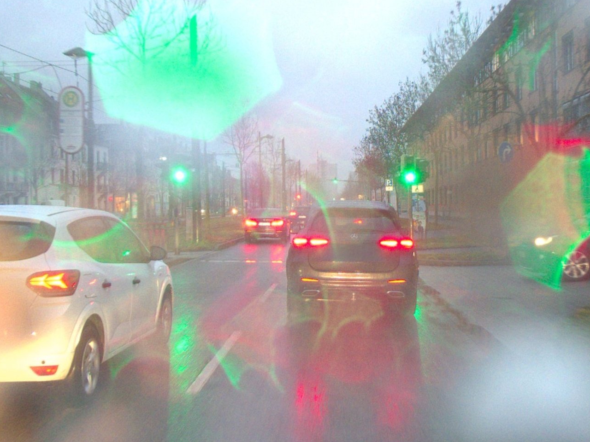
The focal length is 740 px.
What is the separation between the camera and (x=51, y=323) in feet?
16.6

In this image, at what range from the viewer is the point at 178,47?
73.5 feet

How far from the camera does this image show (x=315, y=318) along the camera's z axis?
31.5 feet

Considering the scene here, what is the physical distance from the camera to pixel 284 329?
31.3 feet

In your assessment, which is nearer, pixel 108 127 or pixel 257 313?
pixel 257 313

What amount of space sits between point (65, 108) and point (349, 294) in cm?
928

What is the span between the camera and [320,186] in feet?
31.7

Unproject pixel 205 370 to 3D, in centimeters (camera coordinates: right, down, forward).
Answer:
(-85, 137, 725)

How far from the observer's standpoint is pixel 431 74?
69.5ft

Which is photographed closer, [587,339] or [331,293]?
[587,339]

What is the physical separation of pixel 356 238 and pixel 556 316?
2908 mm

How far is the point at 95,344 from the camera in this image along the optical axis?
18.2 ft

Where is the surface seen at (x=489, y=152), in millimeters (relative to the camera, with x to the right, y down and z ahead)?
(5072, -1717, 19132)

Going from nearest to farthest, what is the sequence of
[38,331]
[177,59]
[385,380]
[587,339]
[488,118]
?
[38,331] → [587,339] → [385,380] → [488,118] → [177,59]

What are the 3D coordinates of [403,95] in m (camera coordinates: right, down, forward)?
(6.75, -7.44, 45.93)

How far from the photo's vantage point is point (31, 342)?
5009 mm

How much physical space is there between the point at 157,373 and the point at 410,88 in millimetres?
41205

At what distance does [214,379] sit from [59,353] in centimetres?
202

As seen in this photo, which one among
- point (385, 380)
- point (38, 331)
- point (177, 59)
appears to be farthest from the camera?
point (177, 59)

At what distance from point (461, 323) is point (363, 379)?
4.90ft

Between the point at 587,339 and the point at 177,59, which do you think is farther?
the point at 177,59

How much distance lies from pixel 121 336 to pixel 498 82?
14827 mm

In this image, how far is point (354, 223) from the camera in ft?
31.8
